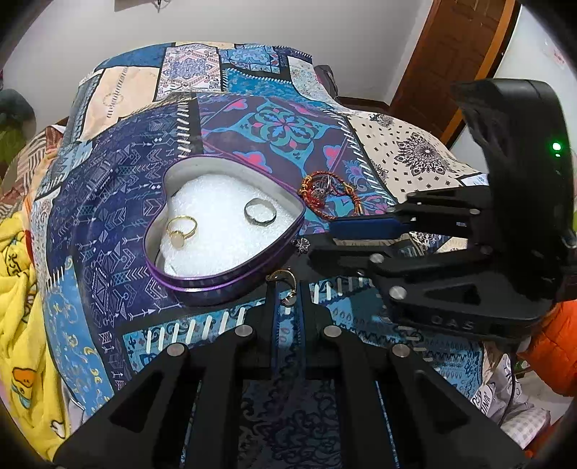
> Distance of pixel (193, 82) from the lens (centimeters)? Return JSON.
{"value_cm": 41.4}
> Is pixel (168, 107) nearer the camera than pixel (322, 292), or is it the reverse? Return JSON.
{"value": "pixel (322, 292)"}
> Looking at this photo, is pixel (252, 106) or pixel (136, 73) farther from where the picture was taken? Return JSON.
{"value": "pixel (136, 73)"}
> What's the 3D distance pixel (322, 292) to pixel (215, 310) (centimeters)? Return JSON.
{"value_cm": 6.9}
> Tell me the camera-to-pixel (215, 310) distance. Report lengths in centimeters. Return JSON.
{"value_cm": 11.9}
